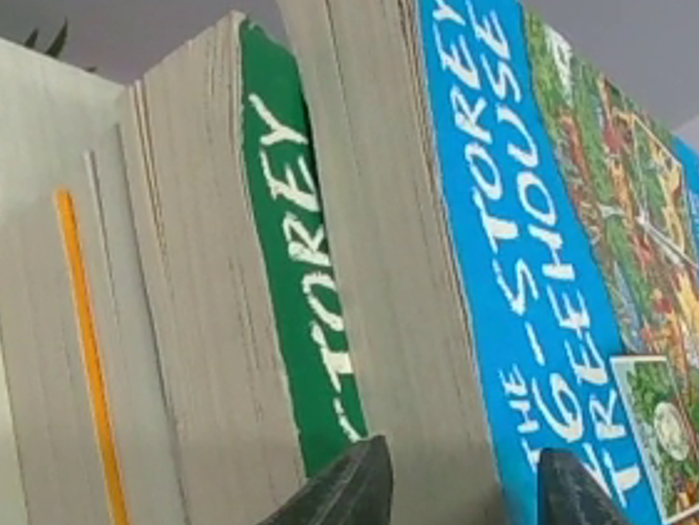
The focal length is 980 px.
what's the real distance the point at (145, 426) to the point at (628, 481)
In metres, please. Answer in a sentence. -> It's about 0.094 meters.
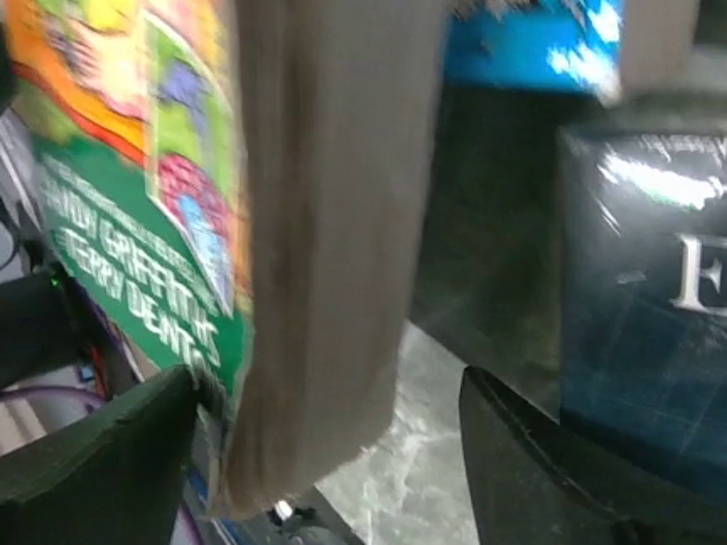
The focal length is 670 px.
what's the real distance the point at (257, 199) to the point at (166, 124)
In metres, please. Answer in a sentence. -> It's about 0.037 meters.
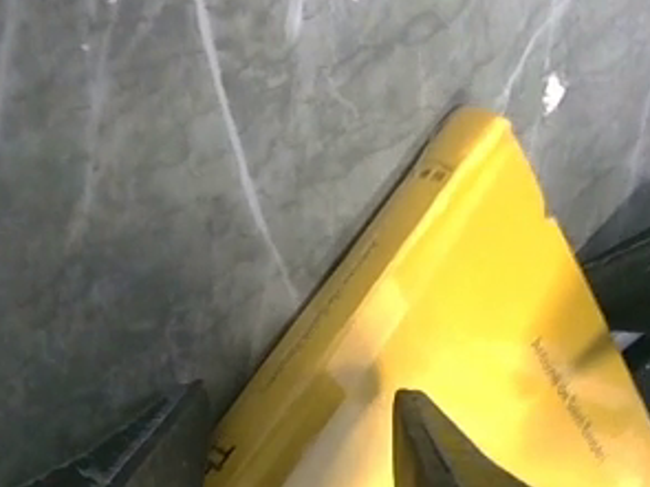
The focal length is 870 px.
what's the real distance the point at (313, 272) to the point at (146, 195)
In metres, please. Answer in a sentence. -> It's about 0.041 meters.
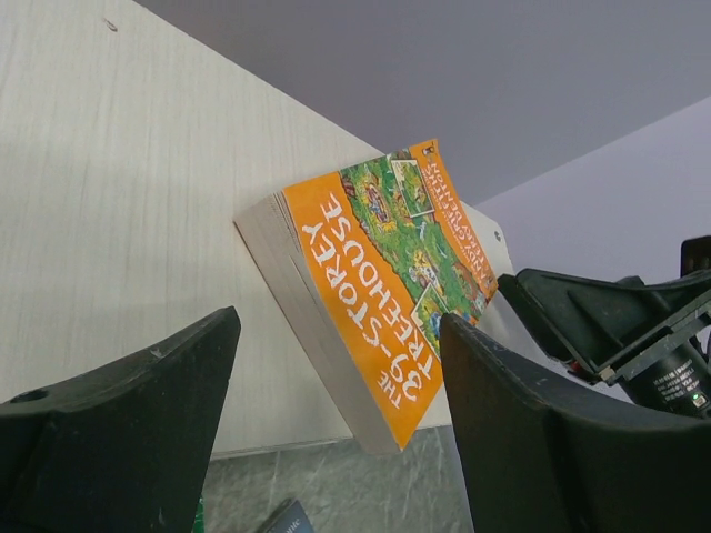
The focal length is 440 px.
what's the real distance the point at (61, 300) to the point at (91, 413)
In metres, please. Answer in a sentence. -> It's about 0.084 meters.
